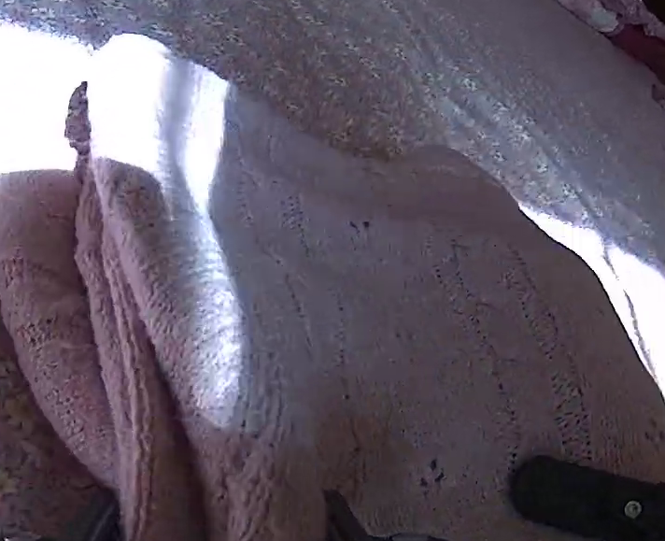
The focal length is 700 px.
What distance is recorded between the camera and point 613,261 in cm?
46.9

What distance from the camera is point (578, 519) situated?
7.45 inches

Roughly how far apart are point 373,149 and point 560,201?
0.186 m

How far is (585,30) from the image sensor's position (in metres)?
1.147

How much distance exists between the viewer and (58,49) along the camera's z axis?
0.851 ft

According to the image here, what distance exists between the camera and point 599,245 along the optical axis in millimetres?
470

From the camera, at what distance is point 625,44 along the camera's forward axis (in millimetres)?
1275

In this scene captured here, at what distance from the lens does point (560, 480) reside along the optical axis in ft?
0.629

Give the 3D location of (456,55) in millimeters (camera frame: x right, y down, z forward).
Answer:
(104, -174, 546)

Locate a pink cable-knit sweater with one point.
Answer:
(373, 337)

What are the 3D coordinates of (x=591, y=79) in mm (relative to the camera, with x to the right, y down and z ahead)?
(342, -251, 848)

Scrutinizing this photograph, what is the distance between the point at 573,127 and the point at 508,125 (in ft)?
0.532

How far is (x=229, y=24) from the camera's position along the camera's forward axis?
14.01 inches
